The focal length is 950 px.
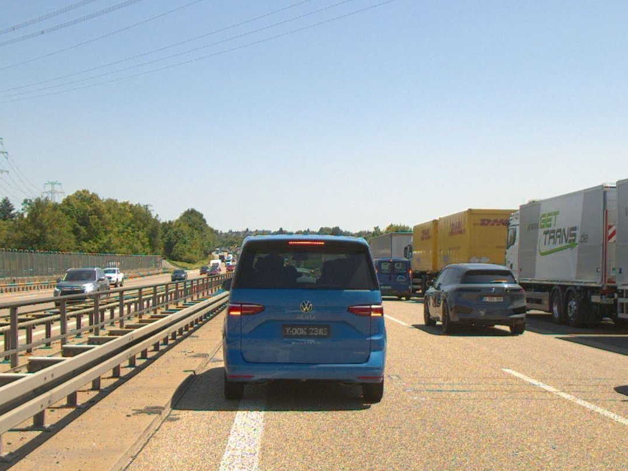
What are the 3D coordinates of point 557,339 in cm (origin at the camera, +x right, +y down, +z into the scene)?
(558, 226, 2160)

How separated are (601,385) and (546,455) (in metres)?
5.45

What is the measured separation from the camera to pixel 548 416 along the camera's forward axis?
999 cm

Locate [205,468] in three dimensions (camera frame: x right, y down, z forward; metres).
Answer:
(-0.84, 1.72, 7.29)

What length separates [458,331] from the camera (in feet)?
78.4

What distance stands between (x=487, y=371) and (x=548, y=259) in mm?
15106

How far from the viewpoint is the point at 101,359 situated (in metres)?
9.39

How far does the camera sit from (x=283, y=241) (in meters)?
10.4

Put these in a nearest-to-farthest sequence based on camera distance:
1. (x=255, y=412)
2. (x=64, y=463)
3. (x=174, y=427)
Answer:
(x=64, y=463) < (x=174, y=427) < (x=255, y=412)

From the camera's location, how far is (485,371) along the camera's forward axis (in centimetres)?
1458

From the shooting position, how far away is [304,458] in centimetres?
775

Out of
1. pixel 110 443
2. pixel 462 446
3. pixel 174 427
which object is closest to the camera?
pixel 110 443

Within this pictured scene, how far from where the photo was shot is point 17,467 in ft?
22.4

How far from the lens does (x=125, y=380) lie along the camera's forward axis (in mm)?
12092

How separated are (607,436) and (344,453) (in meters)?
2.64

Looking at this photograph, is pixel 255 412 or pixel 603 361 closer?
pixel 255 412

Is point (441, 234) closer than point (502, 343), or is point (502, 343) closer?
point (502, 343)

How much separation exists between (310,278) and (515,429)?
2.68 meters

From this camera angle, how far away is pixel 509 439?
28.5 feet

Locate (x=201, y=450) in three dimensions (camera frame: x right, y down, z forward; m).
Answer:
(-0.96, 1.74, 7.97)

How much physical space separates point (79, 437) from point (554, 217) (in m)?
22.5

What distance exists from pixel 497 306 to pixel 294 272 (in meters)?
12.6
